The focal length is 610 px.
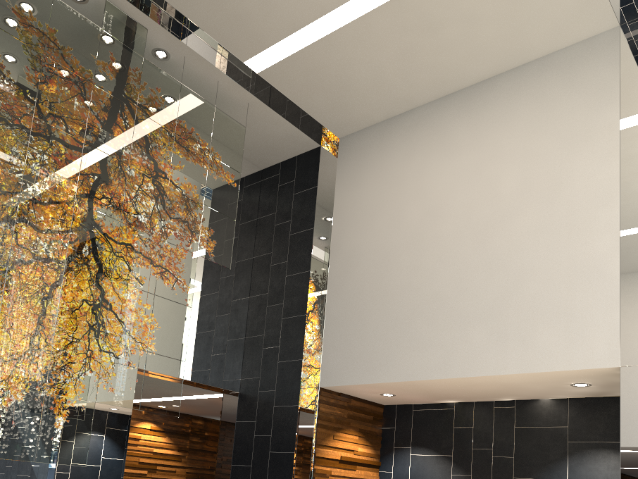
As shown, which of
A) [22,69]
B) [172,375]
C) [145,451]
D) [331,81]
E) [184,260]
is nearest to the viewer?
[22,69]

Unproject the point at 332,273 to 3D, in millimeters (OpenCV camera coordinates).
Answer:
(155, 403, 7331)

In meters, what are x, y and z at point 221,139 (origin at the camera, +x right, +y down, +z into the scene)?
(-1.06, -1.05, 7.10)

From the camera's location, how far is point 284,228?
817cm

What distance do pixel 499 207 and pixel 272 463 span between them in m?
3.77

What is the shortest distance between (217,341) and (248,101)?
282 centimetres

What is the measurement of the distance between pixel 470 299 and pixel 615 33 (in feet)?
8.66

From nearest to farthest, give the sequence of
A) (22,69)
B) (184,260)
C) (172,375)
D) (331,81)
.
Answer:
1. (22,69)
2. (172,375)
3. (184,260)
4. (331,81)

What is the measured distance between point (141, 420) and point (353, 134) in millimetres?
5645

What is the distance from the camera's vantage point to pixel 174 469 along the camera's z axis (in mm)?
9924

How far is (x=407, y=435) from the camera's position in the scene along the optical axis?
728cm

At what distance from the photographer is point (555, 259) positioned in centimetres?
558

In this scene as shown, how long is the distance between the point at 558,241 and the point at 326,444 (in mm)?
3245

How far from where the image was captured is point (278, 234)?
26.9ft

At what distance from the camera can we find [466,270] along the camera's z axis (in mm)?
6140

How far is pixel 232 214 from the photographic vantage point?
697 centimetres

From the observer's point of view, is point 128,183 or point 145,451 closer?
point 128,183

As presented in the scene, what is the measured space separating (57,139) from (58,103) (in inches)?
12.2

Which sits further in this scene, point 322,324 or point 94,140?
point 322,324

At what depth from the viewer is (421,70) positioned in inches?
270

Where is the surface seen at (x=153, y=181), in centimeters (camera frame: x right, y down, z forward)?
(-162, -54, 624)

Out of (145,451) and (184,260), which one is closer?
(184,260)

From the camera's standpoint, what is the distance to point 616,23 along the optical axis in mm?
6085
